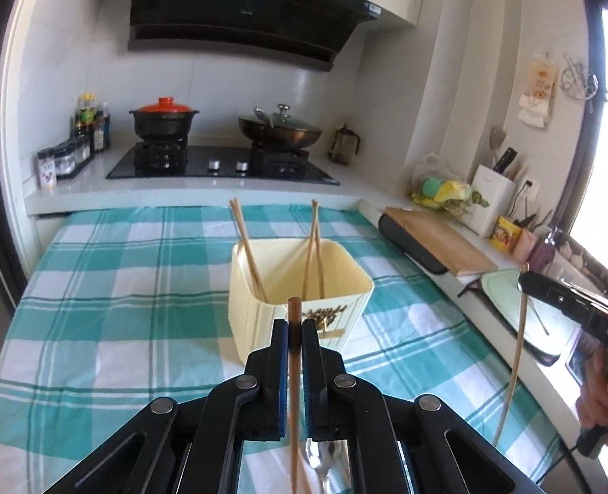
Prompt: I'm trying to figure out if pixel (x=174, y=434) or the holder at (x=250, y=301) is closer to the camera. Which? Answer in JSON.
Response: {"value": "pixel (x=174, y=434)"}

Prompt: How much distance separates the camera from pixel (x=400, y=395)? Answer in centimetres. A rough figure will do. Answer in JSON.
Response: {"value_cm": 33}

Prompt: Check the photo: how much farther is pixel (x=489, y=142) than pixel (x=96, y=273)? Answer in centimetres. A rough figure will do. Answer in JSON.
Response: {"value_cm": 46}

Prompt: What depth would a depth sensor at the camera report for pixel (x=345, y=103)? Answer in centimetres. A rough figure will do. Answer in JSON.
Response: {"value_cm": 124}

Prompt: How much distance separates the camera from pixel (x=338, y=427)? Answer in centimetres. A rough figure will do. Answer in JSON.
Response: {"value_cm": 7}

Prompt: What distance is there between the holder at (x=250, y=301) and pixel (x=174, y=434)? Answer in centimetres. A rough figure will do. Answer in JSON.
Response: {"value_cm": 22}

